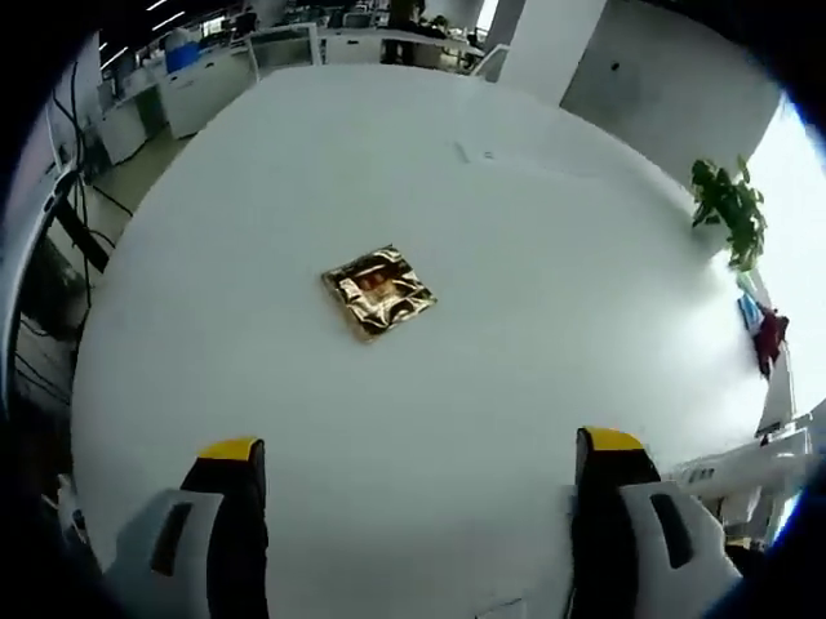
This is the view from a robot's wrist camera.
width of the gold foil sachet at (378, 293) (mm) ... 62
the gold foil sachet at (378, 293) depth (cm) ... 19.7
